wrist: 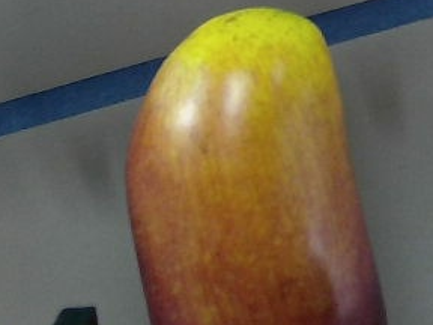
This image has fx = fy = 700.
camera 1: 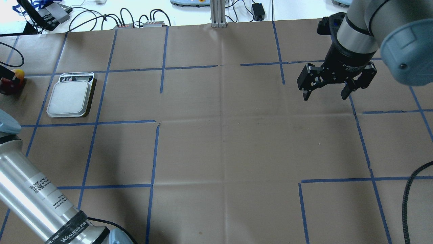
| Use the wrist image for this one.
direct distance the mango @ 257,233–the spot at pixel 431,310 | 0.084 metres |
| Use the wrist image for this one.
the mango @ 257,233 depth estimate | 0.160 metres |
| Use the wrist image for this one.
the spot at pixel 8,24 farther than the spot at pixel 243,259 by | 0.039 metres |
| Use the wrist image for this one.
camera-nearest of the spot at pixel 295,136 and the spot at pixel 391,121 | the spot at pixel 295,136 |
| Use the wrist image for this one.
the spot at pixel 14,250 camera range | 0.211 metres |
